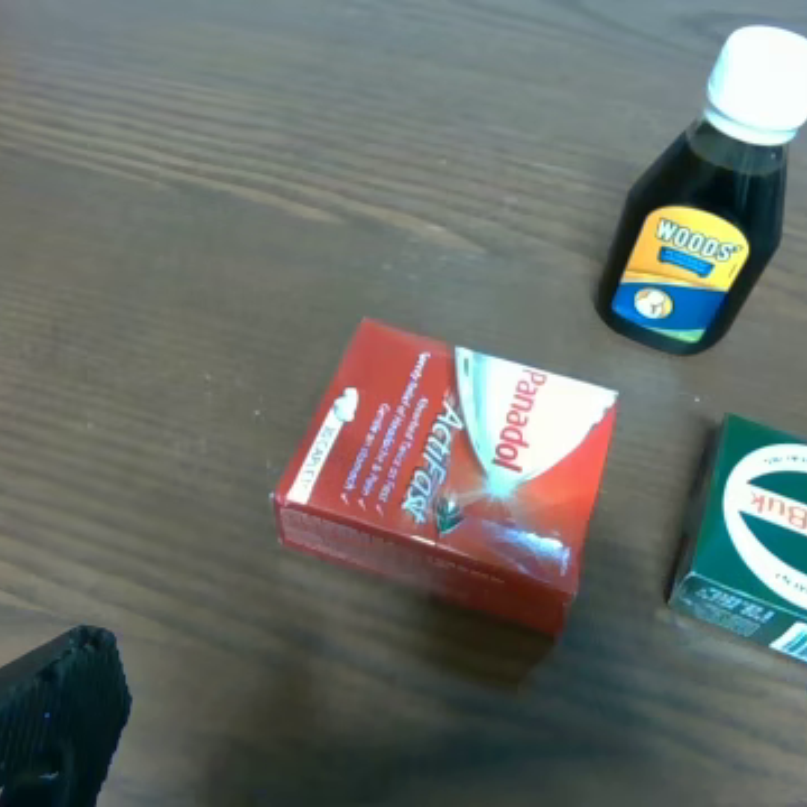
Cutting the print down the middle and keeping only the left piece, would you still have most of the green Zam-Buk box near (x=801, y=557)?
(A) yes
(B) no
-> B
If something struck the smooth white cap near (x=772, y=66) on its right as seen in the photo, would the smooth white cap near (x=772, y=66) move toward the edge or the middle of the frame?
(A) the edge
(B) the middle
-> B
